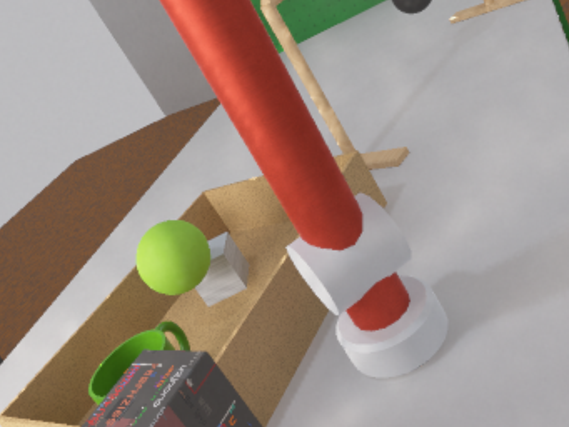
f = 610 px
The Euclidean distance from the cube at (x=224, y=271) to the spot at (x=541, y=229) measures thirty-four centimetres.
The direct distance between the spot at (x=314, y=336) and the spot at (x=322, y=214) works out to nineteen centimetres.
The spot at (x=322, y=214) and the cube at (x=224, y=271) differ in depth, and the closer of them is the spot at (x=322, y=214).
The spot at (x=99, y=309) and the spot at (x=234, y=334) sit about twenty-six centimetres from each other.
